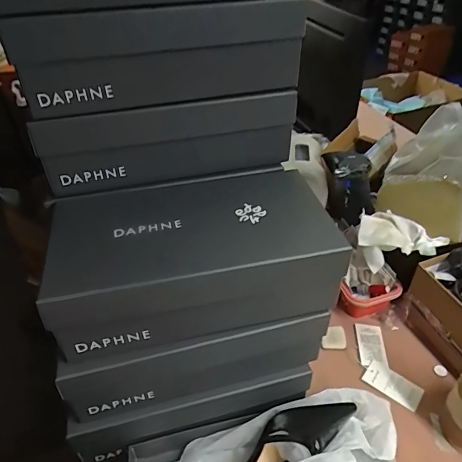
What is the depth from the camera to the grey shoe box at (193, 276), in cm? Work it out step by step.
Edge pixels: (37, 298), (349, 248)
Real size across the line of sight: about 36.2 cm
Apparent size = sqrt((349 - 37)^2 + (298 - 248)^2) = 316 px
Focal length: about 410 px
Depth = focal length * real size / apparent size = 410 * 36.2 / 316 = 47.0 cm
